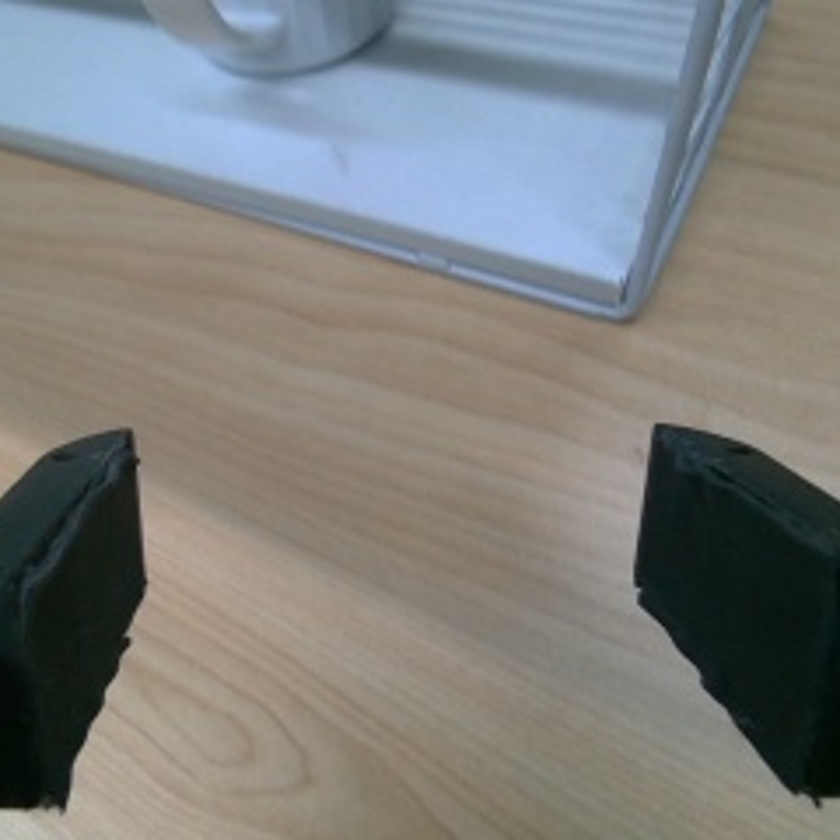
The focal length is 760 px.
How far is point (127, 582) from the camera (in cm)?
9.3
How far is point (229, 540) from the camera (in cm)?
19.5
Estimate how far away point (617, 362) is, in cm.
20.4
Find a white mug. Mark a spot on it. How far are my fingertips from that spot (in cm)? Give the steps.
Where the fingertips would meet: at (387, 463), depth ~ 11.2 cm
White mug: at (264, 36), depth ~ 25.3 cm
Ahead = object depth - fingertip depth = 25.3 - 11.2 = 14.1 cm
Right of the fingertips ~ -3.0 cm
Down from the fingertips ~ -13.4 cm
Total distance = sqrt(ahead**2 + right**2 + down**2) = sqrt(14.1**2 + (-3.0)**2 + (-13.4)**2) = 19.7 cm
